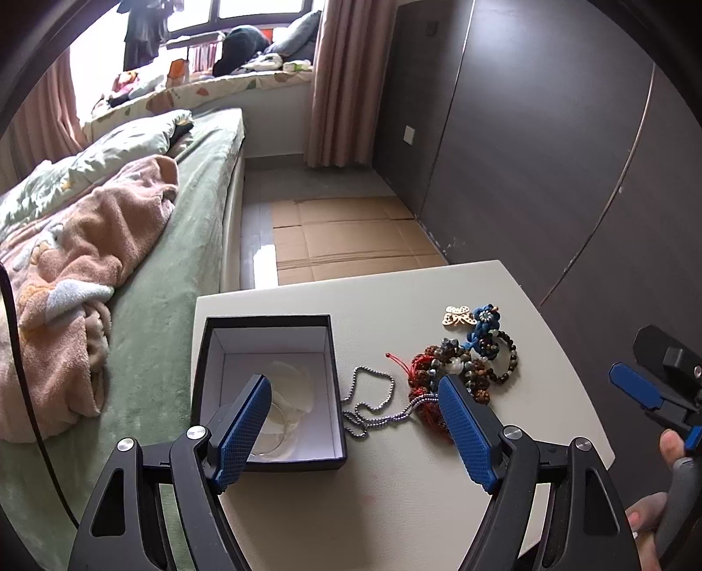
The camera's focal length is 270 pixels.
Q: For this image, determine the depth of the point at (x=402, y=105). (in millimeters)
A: 1113 mm.
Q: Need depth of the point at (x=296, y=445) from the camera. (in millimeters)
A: 192 mm.
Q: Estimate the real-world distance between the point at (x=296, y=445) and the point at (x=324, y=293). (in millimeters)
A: 169 mm.
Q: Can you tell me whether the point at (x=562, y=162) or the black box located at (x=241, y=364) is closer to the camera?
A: The black box located at (x=241, y=364).
